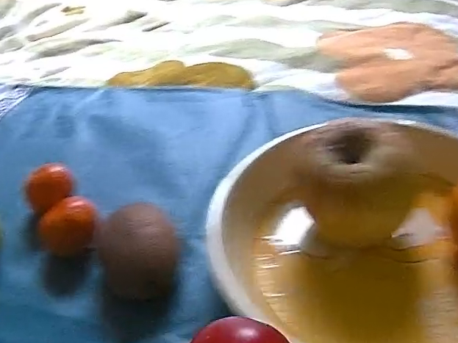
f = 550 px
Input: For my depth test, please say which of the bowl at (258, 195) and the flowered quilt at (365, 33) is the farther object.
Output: flowered quilt
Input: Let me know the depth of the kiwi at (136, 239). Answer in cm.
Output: 30.0
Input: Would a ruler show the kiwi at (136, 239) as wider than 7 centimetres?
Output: No
